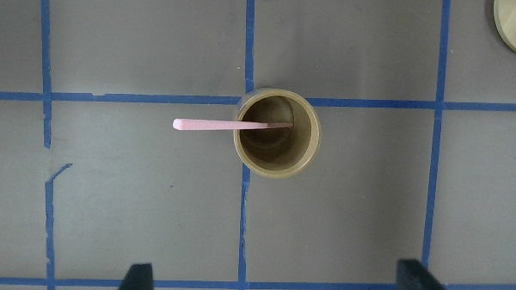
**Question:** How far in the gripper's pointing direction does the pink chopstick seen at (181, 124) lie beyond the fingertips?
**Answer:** That'd be 13.2 centimeters.

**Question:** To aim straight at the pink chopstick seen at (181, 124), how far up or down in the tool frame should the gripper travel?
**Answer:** Just 4.8 centimeters up.

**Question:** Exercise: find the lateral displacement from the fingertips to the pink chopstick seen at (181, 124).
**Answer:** Around 5.7 centimeters to the left.

